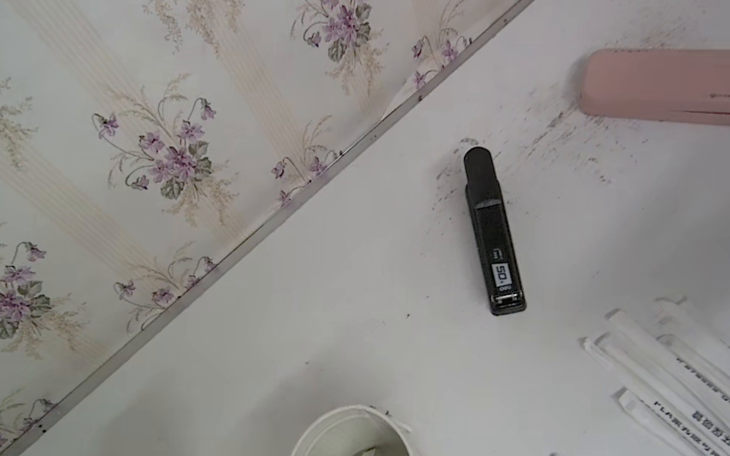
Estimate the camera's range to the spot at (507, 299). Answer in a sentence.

From the viewpoint of this photo, the spot at (507, 299) is 0.457m away.

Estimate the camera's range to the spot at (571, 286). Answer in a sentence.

From the viewpoint of this photo, the spot at (571, 286) is 0.473m away.

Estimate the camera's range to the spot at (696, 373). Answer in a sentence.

From the viewpoint of this photo, the spot at (696, 373) is 0.400m away.

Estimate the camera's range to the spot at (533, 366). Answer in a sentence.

From the viewpoint of this photo, the spot at (533, 366) is 0.444m away.

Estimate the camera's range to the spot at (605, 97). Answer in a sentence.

From the viewpoint of this photo, the spot at (605, 97) is 0.542m away.

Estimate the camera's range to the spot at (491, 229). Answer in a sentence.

From the viewpoint of this photo, the spot at (491, 229) is 0.476m away.

